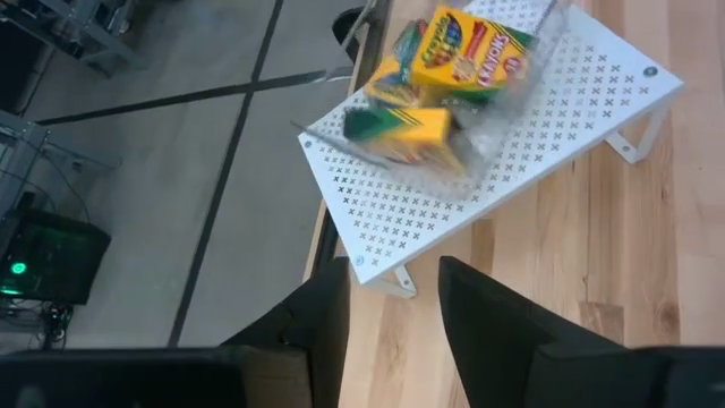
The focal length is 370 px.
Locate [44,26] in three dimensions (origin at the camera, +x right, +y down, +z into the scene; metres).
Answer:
(-2.592, -1.464, 2.942)

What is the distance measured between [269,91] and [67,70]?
3187mm

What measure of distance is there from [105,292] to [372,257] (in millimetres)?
2601

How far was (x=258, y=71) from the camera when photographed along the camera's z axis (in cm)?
237.6

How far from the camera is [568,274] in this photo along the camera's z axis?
0.404 metres

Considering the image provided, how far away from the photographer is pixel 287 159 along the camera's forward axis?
6.476ft

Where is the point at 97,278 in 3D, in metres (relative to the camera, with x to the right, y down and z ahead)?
(-1.766, 0.469, 2.402)

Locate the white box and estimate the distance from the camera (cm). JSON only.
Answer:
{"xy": [499, 170], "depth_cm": 33.6}

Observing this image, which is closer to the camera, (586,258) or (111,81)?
(586,258)

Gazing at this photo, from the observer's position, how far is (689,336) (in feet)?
1.120

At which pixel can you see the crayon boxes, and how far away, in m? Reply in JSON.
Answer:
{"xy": [448, 79], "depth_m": 0.328}

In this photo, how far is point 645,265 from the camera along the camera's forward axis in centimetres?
37.4

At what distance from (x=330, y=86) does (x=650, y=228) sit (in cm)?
183.5

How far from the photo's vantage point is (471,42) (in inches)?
13.08

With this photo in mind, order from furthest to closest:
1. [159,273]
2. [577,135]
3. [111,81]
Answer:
[111,81], [159,273], [577,135]

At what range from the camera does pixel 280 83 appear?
2.233 m

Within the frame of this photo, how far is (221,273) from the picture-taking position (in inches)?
75.10

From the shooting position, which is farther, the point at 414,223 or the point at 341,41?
the point at 341,41

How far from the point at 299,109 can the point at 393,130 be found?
182.6cm
